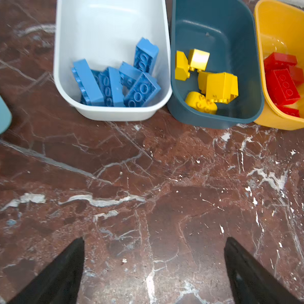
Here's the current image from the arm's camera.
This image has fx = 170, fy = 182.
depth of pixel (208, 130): 0.324 m.
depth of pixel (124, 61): 0.318 m.
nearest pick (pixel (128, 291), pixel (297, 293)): Pixel (128, 291).
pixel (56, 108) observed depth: 0.277 m.
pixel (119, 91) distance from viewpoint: 0.264 m.
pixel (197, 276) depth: 0.264 m.
